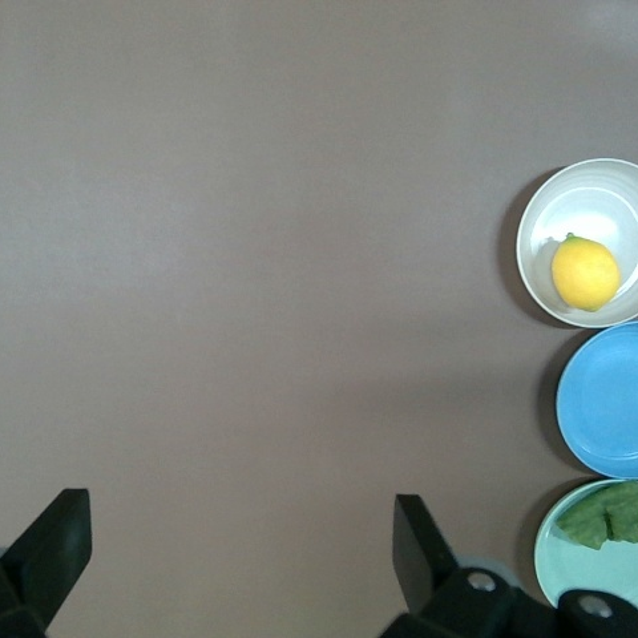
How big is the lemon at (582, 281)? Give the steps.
Physical span ≈ 7.3 cm
Edge pixels: (575, 305), (596, 242)
Span in pixels = √((596 - 575)² + (305 - 242)²) = 66 px
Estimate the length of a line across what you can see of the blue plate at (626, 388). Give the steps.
Physical span ≈ 19.3 cm
Edge pixels: (626, 323), (626, 477)
Span in pixels = 477 - 323 = 154 px
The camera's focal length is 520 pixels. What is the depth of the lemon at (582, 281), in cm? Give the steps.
Distance from the camera = focal length × physical span / span in pixels = 520 × 7.3 / 66 = 57.5 cm
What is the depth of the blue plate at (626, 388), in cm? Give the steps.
Distance from the camera = focal length × physical span / span in pixels = 520 × 19.3 / 154 = 65.2 cm
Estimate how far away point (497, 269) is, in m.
0.63
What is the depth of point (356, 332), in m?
0.63
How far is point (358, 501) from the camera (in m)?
0.65
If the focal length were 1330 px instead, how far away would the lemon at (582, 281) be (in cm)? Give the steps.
Distance from the camera = focal length × physical span / span in pixels = 1330 × 7.3 / 66 = 147.1 cm
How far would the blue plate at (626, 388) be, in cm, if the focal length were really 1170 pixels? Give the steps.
Distance from the camera = focal length × physical span / span in pixels = 1170 × 19.3 / 154 = 146.6 cm
